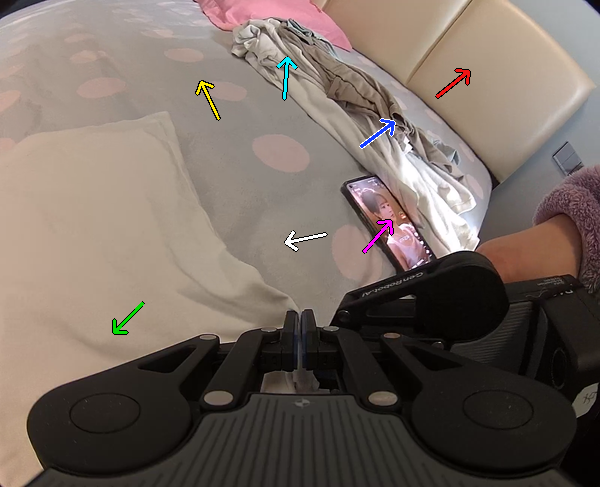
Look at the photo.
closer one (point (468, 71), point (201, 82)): point (201, 82)
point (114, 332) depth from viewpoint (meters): 0.143
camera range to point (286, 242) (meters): 0.236
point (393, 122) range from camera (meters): 0.346
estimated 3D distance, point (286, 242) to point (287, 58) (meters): 0.319
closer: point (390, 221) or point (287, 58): point (390, 221)
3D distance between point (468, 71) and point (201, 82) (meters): 0.758
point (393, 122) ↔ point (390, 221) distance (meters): 0.154
